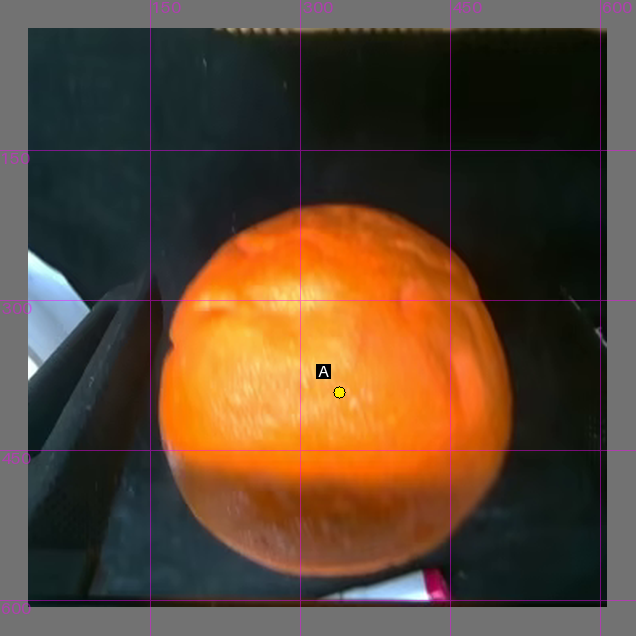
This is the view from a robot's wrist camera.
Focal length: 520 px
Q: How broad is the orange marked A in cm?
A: 6.1
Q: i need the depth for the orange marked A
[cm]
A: 7.8
